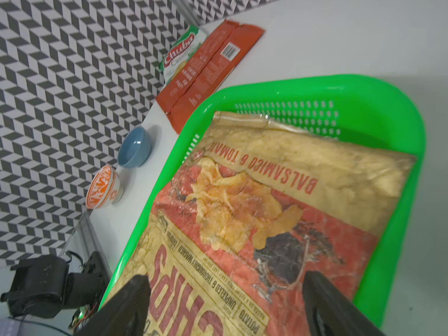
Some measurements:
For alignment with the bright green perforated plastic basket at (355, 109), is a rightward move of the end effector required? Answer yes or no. yes
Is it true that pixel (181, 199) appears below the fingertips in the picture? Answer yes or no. No.
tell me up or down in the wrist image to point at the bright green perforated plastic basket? In the gripper's camera frame, the direction toward the bright green perforated plastic basket is up.
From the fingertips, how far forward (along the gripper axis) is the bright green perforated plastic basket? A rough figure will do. To be level with the bright green perforated plastic basket, the gripper must still advance 13 cm.
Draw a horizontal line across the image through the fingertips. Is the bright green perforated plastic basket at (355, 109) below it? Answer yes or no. No.
